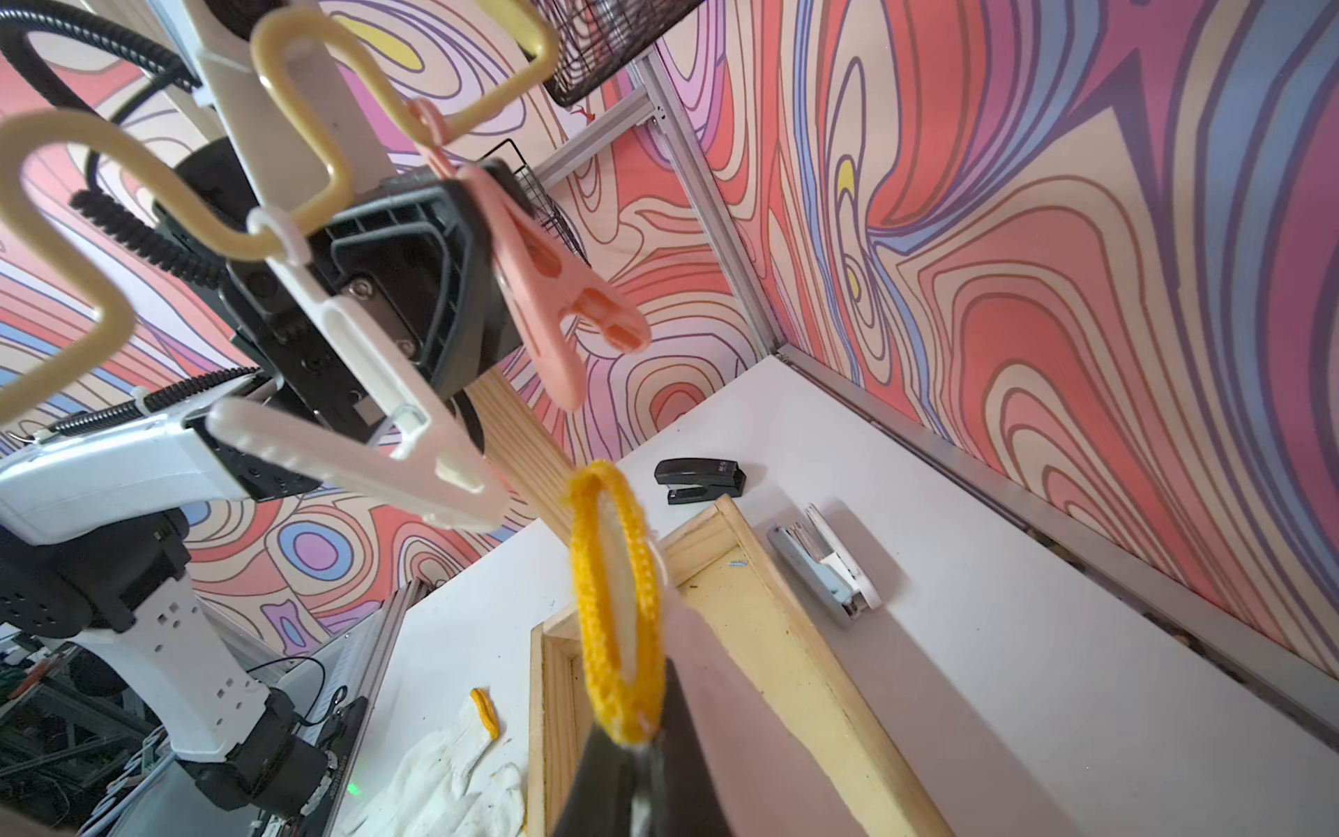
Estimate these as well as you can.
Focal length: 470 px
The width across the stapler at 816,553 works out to 0.042 m.
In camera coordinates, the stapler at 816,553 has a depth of 0.392 m.
